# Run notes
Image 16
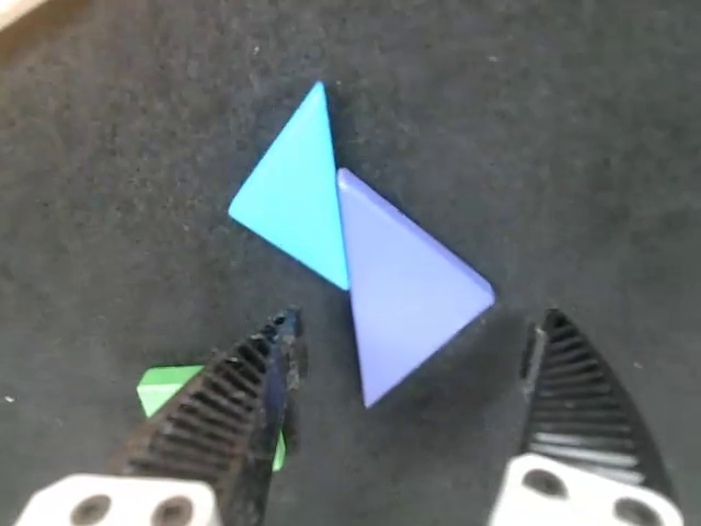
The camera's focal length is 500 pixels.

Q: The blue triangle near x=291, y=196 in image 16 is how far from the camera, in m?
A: around 0.113 m
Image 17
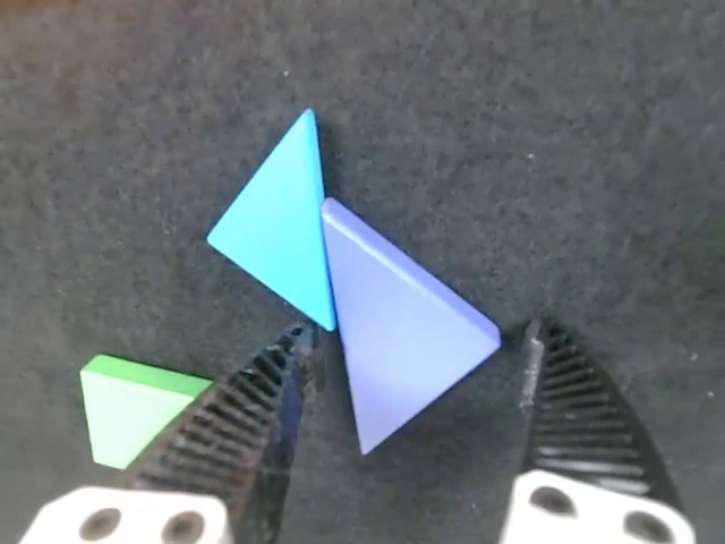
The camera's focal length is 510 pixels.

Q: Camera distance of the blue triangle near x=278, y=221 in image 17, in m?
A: around 0.110 m
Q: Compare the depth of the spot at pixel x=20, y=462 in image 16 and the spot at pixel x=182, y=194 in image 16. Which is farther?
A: the spot at pixel x=20, y=462 in image 16
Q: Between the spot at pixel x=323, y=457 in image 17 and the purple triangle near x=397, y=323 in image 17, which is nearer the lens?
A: the purple triangle near x=397, y=323 in image 17
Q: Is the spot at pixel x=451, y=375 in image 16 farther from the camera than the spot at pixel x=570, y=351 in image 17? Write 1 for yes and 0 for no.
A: 1
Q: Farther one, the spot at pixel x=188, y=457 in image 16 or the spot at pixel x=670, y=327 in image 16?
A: the spot at pixel x=670, y=327 in image 16
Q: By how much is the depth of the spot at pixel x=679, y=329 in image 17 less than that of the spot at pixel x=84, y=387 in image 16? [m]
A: 0.034 m
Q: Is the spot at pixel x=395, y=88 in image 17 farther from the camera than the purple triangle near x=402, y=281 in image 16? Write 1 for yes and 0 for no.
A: 0
